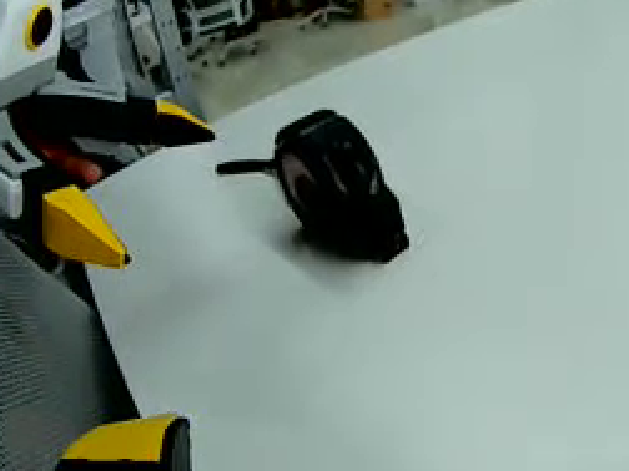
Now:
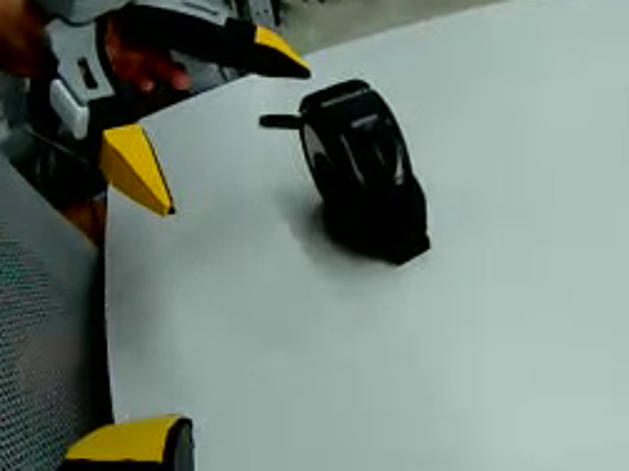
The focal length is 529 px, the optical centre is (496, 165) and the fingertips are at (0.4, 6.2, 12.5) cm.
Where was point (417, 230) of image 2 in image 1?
[397, 231]
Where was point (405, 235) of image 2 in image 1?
[388, 236]
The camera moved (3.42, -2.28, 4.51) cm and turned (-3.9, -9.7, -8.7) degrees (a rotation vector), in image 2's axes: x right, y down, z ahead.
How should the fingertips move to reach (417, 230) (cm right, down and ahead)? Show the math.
Match in image 1: (397, 231)
Lens distortion: small
Corrected for the turn = (397, 231) rotated by (3.9, 9.7, 8.7) degrees = (482, 185)
Shift in x = 482 − 417 = 65 px
Pixels from centre = 482 − 496 = -14 px
Depth = (focal length × move right − pixels from centre × move ahead) ÷ shift = (529 × 3.42 − (-14) × 4.51) ÷ 65 = (1809.18 − (-63.14)) ÷ 65 = 1872.32 ÷ 65 = 28.8 cm
Right of the camera = (x − centre x) × depth ÷ focal length = (417 − 496) × 28.8 ÷ 529 = -4.3 cm
Down from the camera = (y − centre y) × depth ÷ focal length = (230 − 165) × 28.8 ÷ 529 = 3.5 cm
Offset = (right, down, depth) − fingertips = (-4.3, 3.5, 28.8) − (0.4, 6.2, 12.5) = (-4.7, -2.7, 16.3) cm
Between the fingers? no
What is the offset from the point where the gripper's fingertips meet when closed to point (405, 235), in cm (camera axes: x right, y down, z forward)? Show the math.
Match in image 1: (388, 236)
Lens distortion: small
Corrected for the turn = (388, 236) rotated by (3.9, 9.7, 8.7) degrees = (473, 189)
Shift in x = 473 − 405 = 68 px
Pixels from centre = 473 − 496 = -23 px
Depth = (focal length × move right − pixels from centre × move ahead) ÷ shift = (529 × 3.42 − (-23) × 4.51) ÷ 68 = (1809.18 − (-103.73)) ÷ 68 = 1912.91 ÷ 68 = 28.1 cm
Right of the camera = (x − centre x) × depth ÷ focal length = (405 − 496) × 28.1 ÷ 529 = -4.8 cm
Down from the camera = (y − centre y) × depth ÷ focal length = (235 − 165) × 28.1 ÷ 529 = 3.7 cm
Offset = (right, down, depth) − fingertips = (-4.8, 3.7, 28.1) − (0.4, 6.2, 12.5) = (-5.2, -2.5, 15.6) cm
Between the fingers? no
